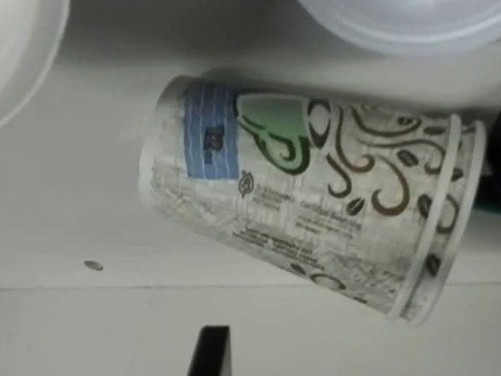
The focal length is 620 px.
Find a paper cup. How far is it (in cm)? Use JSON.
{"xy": [308, 178], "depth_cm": 23.8}
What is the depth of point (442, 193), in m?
0.226
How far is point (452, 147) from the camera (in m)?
0.233
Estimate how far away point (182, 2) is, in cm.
24.0
